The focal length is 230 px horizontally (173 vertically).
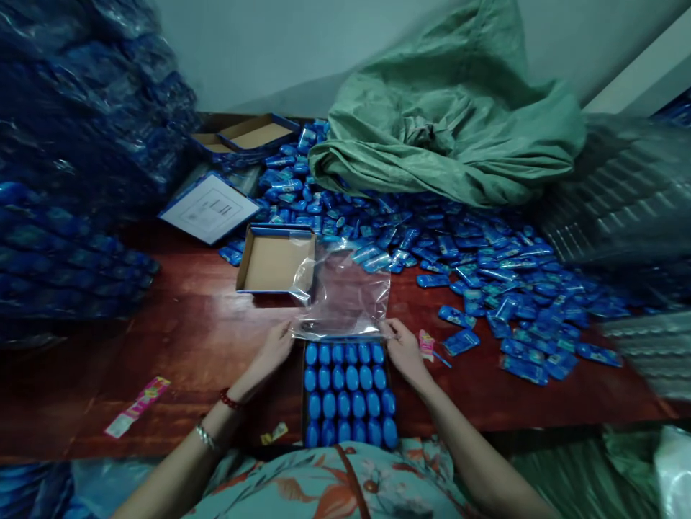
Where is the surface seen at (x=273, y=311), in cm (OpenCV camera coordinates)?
(-14.2, 13.6, 44.9)

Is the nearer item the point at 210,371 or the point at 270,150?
the point at 210,371

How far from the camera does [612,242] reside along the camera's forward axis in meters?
0.41

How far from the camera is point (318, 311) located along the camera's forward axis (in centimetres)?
44.2

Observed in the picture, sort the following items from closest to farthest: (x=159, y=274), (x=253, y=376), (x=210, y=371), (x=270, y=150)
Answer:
(x=253, y=376) → (x=210, y=371) → (x=159, y=274) → (x=270, y=150)

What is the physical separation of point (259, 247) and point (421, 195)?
0.40m

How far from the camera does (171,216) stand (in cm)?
46.5

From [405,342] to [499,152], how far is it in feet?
1.64

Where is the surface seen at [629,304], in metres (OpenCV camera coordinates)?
(0.630, 0.132, 0.513)

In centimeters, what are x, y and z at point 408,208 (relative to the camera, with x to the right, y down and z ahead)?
(15.6, -16.8, 56.1)

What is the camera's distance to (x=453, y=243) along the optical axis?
0.51 m

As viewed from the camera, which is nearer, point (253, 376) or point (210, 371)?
point (253, 376)

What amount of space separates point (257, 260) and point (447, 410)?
44.0 centimetres

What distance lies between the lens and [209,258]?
52.4 centimetres

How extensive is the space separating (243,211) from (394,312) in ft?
1.40

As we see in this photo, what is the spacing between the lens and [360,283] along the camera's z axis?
455mm

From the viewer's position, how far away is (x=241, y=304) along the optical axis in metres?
0.46

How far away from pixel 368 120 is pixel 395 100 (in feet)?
0.42

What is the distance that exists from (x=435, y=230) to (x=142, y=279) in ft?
2.10

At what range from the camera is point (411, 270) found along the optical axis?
1.758ft

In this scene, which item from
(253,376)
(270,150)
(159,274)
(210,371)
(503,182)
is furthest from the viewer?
(270,150)

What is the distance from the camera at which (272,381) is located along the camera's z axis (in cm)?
39.1
